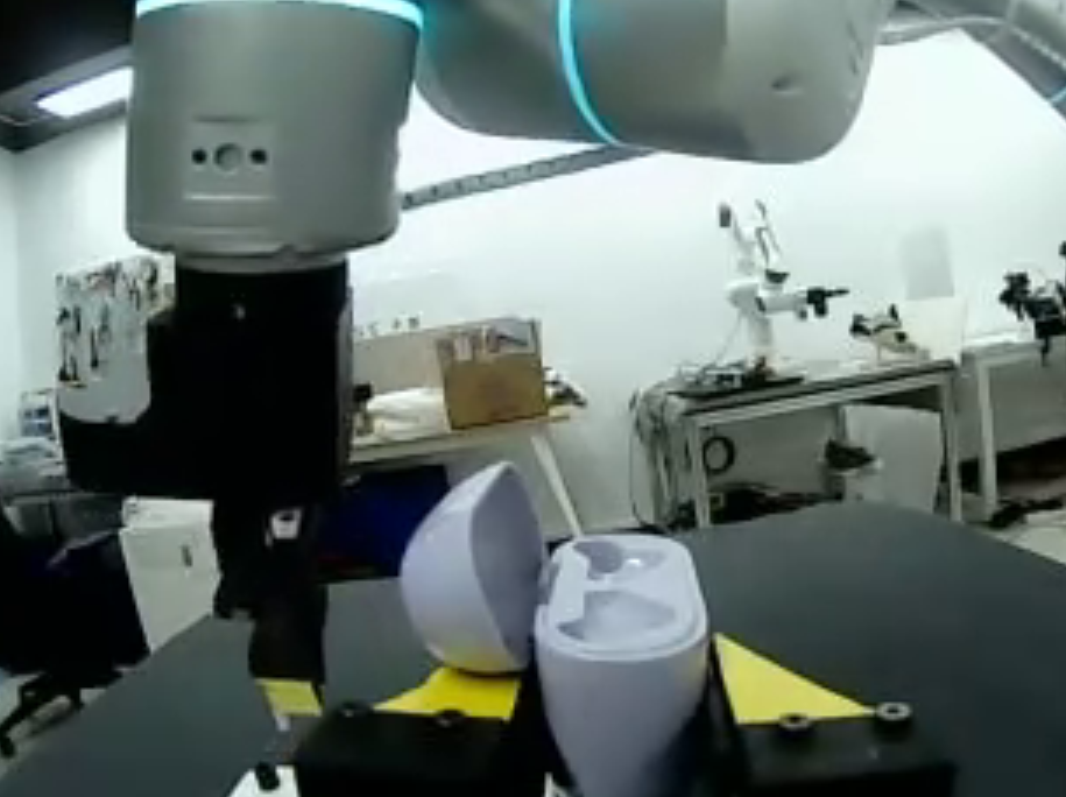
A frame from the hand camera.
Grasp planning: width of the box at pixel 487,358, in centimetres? ~34.7 cm
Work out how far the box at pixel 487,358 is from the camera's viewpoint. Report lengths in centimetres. ~247.1 cm
